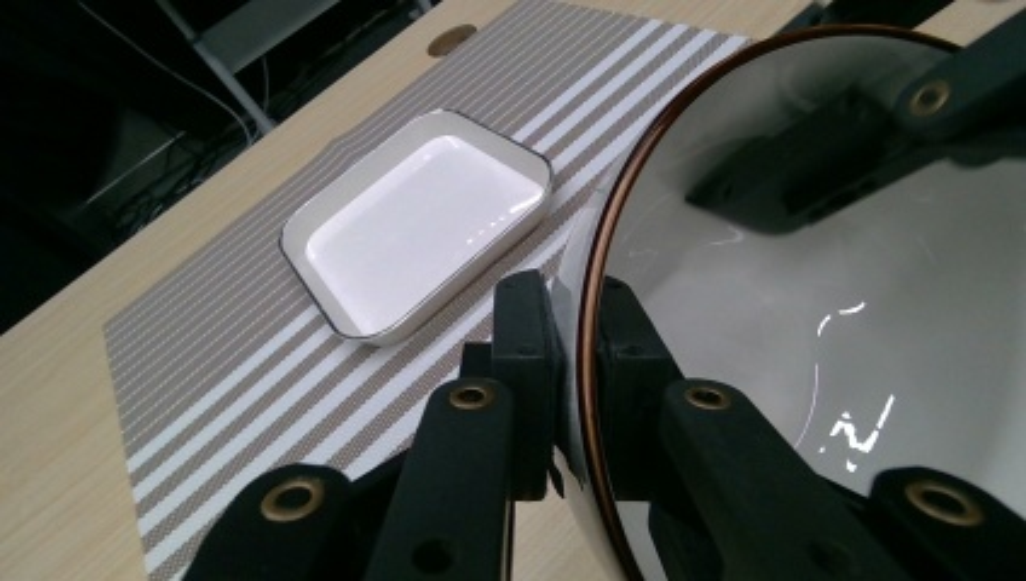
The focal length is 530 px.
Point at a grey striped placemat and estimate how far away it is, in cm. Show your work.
Pixel: (250, 393)
Edge pixels: (133, 483), (697, 30)
Size in pixels = sqrt((697 - 133)^2 + (483 - 30)^2) = 723 px
Actual size: about 44.7 cm
Distance = focal length * actual size / size in pixels = 530 * 44.7 / 723 = 32.8 cm
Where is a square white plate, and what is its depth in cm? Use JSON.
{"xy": [417, 216], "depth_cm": 33.9}
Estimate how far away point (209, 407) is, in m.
0.304
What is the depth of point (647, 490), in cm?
7.2
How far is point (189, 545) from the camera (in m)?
0.253
